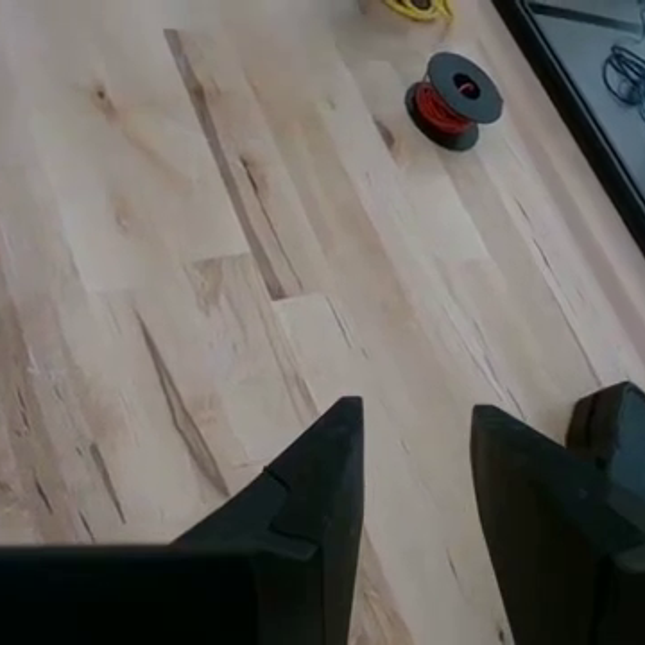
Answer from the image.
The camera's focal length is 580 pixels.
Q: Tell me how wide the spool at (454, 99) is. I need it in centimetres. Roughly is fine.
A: 7 centimetres
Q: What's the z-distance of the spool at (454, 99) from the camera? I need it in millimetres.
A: 420 millimetres
